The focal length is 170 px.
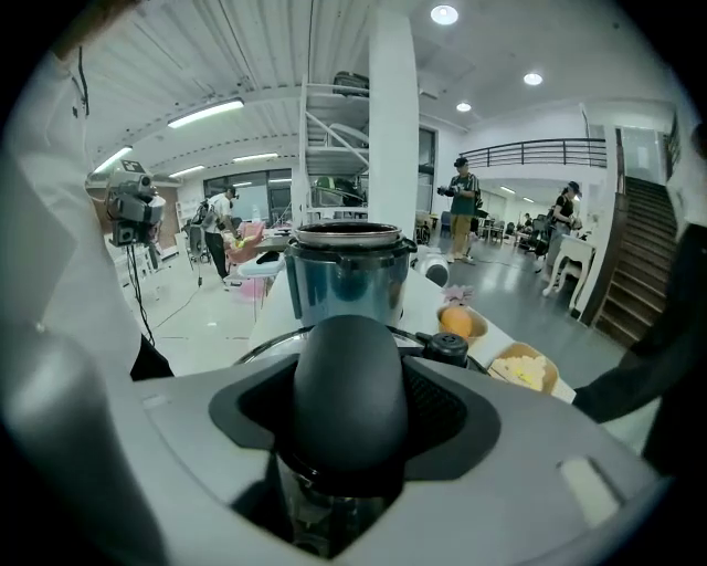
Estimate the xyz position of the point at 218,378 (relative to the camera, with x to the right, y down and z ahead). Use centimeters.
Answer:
(-6.6, 4.9, 6.0)

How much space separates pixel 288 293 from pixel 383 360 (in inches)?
19.24

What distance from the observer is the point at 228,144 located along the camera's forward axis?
291.8 centimetres

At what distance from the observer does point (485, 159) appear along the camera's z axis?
4468 mm

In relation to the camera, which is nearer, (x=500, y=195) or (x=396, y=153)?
(x=396, y=153)

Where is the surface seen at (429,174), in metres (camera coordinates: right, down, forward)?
(2.883, -4.009, 5.541)

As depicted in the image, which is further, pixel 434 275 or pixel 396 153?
pixel 434 275

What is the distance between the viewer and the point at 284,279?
64.1 centimetres

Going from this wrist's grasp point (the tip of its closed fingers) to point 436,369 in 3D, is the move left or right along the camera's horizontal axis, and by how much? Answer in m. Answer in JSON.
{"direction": "right", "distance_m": 0.053}

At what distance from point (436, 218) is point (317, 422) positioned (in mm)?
6511

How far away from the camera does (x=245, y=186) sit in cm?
476.5

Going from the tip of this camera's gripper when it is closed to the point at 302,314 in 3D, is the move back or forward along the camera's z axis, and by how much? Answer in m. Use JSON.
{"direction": "forward", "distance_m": 0.207}

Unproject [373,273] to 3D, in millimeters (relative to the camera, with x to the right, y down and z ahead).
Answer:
(29, -6, 252)

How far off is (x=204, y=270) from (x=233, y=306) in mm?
2207

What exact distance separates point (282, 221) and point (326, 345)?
241.36 inches

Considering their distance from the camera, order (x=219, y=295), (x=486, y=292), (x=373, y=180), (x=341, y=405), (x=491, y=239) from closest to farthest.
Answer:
1. (x=341, y=405)
2. (x=373, y=180)
3. (x=486, y=292)
4. (x=219, y=295)
5. (x=491, y=239)

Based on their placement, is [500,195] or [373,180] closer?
[373,180]

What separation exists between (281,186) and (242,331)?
5.261 metres

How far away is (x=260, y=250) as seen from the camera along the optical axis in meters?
1.746

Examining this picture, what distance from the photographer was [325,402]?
0.234 ft

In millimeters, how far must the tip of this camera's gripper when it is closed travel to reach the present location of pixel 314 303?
183

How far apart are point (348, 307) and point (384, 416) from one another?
20.3 cm

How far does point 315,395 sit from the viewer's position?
2.95 inches

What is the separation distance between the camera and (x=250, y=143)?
3155 mm

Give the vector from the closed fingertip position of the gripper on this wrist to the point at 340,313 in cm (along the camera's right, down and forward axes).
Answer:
(-1.6, 0.6, 16.7)

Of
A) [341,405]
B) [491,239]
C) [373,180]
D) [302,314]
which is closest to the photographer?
[341,405]

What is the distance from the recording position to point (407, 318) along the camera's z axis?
0.404m
